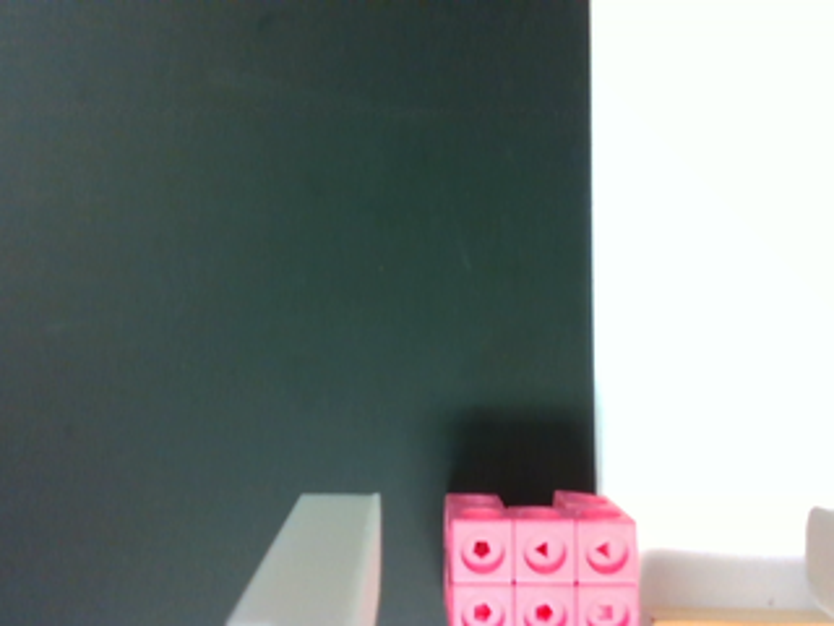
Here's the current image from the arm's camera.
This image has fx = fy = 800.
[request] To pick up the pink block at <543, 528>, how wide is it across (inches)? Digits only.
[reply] 0.7
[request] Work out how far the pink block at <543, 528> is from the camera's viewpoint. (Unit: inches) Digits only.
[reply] 10.0
